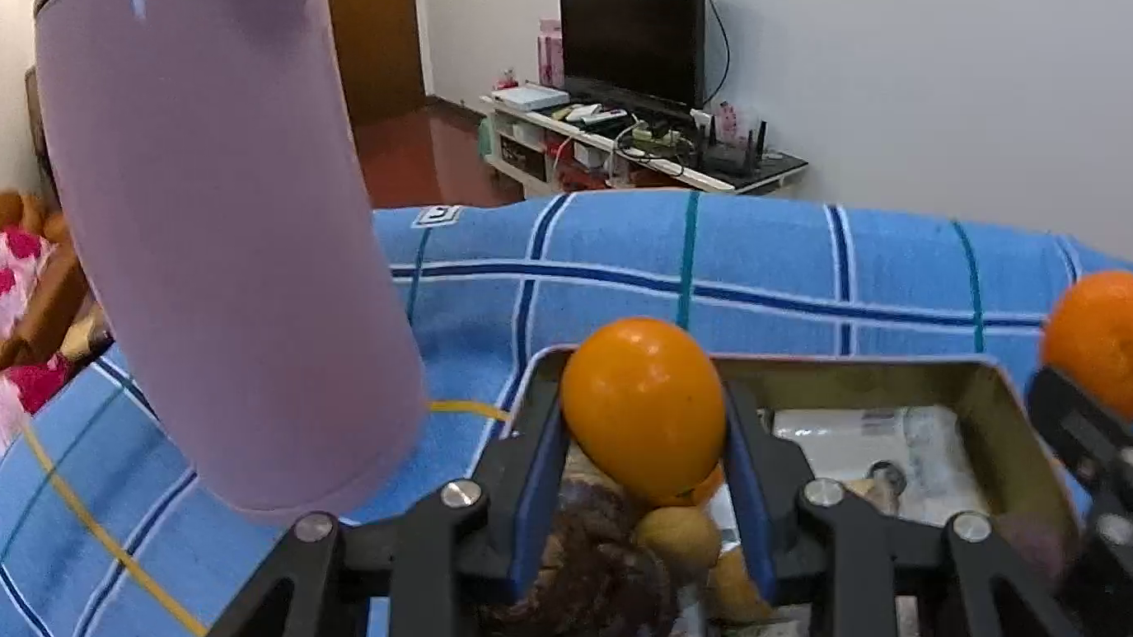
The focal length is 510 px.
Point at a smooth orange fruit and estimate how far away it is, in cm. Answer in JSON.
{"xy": [640, 390], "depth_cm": 9.9}
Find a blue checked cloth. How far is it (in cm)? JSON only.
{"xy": [769, 274], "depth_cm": 24.3}
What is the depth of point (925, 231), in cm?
25.0
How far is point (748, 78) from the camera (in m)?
1.549
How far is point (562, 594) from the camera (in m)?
0.111
